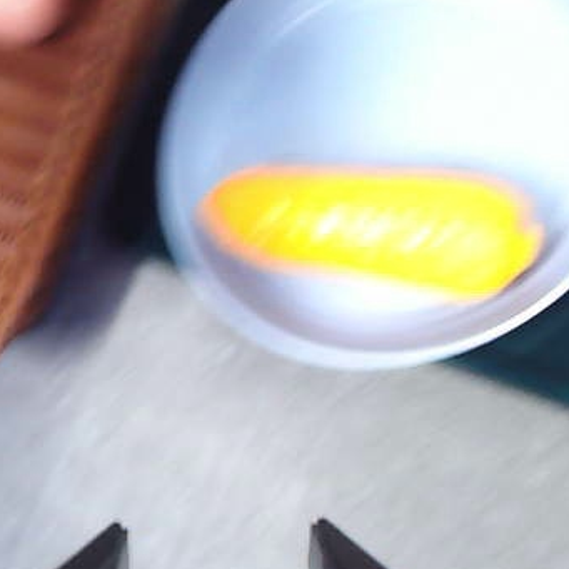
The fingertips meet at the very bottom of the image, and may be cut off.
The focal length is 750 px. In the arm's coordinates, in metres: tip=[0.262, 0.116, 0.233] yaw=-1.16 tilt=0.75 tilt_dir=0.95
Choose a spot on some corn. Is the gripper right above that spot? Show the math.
Corn: at (458, 234)
Going straight down, the gripper lands at: (437, 558)
Gap right in the picture ≈ 0.023 m
Gap up in the picture ≈ 0.116 m
Picture right, in the arm's axes = (cos(yaw), sin(yaw)) = (cos(-1.16), sin(-1.16)) = (0.399, -0.917)
Picture up, in the arm's axes = (-sin(yaw), cos(yaw)) = (0.917, 0.399)
Move = gap right * picture right + gap up * picture up = 0.023 * (0.399, -0.917) + 0.116 * (0.917, 0.399) = (0.116, 0.025) m
New position = tip + move = (0.262, 0.116) + (0.116, 0.025) = (0.378, 0.141) m
Distance to move = sqrt(0.116^2 + 0.025^2) = 0.119 m
Lined up (within 0.02 m)? 0.119 >= 0.02, so no
